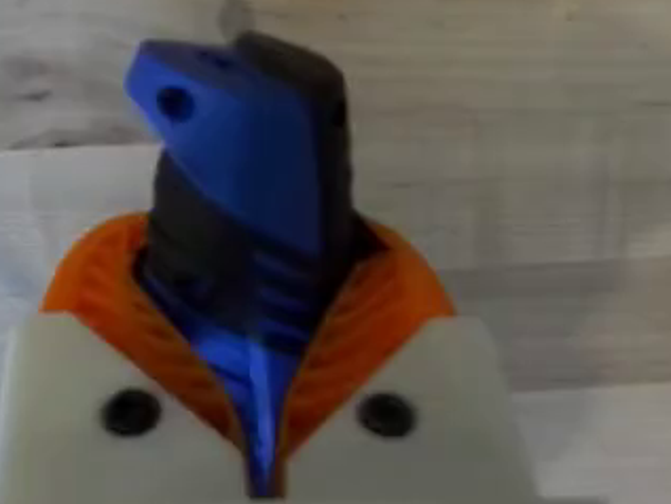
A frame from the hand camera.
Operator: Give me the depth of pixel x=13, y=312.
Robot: ~24.5 centimetres
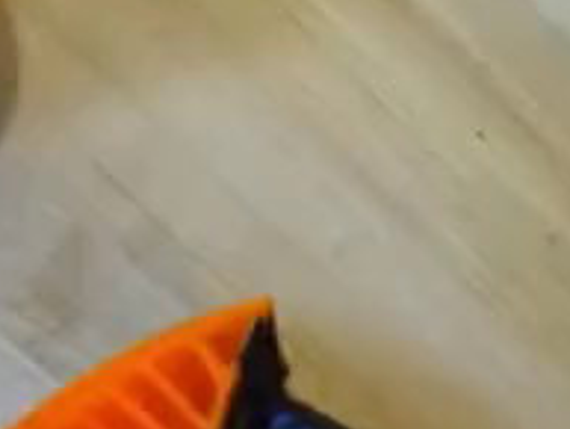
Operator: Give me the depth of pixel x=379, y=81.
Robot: ~45.8 centimetres
